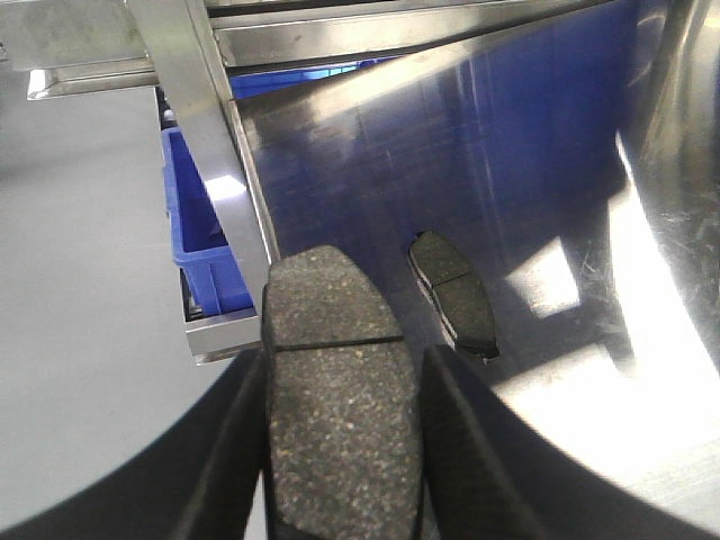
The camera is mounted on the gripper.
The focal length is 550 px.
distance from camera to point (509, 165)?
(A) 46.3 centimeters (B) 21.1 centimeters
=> (A)
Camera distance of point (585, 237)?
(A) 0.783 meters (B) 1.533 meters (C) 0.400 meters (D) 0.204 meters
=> (C)
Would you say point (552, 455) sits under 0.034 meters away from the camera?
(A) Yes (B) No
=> (B)
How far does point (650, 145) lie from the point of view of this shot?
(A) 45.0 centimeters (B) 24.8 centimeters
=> (A)
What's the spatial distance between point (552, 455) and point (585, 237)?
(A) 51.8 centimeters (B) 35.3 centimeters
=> (B)
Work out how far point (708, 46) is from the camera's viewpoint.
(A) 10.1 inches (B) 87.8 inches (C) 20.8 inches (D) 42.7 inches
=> (C)
